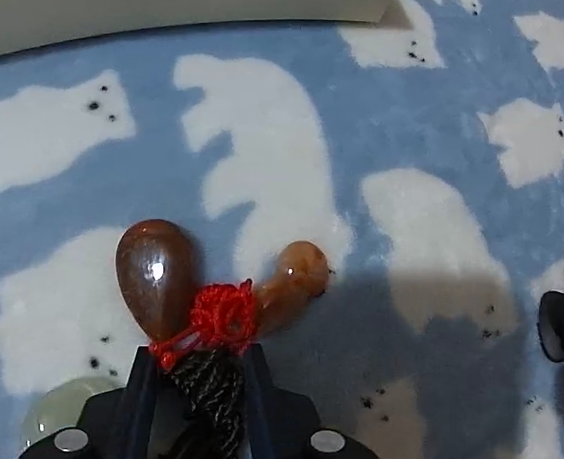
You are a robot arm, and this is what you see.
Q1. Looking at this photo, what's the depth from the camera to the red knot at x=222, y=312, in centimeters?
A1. 12.2 centimeters.

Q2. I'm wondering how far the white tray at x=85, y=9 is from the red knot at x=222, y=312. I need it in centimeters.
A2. 11.7 centimeters.

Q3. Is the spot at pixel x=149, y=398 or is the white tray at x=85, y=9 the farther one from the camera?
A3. The white tray at x=85, y=9.

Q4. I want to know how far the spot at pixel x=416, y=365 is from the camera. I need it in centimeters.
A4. 14.3 centimeters.

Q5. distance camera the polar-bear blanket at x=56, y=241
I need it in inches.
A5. 5.0 inches.

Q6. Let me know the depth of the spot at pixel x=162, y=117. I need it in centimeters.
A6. 14.7 centimeters.

